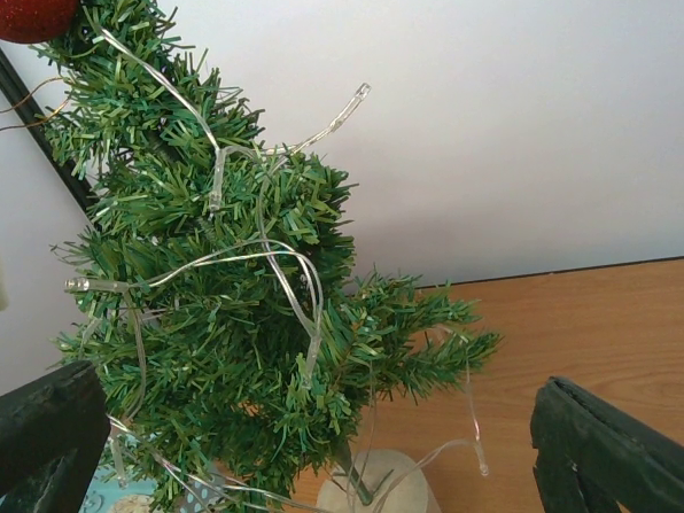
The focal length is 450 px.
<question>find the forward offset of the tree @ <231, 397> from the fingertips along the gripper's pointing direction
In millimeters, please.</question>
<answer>Around 117 mm</answer>
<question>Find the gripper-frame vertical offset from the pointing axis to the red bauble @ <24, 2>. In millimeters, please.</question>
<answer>Up 73 mm</answer>
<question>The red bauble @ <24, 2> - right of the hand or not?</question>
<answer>No</answer>
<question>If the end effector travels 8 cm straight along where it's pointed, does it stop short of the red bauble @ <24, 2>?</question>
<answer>Yes</answer>
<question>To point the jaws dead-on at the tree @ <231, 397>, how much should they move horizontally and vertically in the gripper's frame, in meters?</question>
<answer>Left 0.053 m / down 0.132 m</answer>
